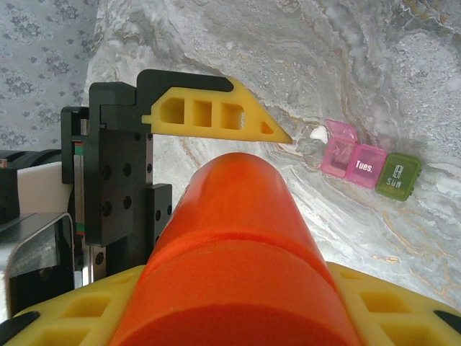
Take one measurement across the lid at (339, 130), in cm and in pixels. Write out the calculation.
Physical size ≈ 3.4 cm
Edge pixels: (326, 127), (357, 134)
Size in pixels = sqrt((357 - 326)^2 + (134 - 127)^2) = 32 px
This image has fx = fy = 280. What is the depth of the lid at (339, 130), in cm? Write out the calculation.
Distance = focal length * physical size / size in pixels = 280 * 3.4 / 32 = 29.8 cm
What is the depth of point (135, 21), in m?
0.50
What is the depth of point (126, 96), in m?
0.12
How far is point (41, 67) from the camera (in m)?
0.59
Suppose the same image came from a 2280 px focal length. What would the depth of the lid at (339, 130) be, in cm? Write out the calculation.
Distance = focal length * physical size / size in pixels = 2280 * 3.4 / 32 = 242.2 cm
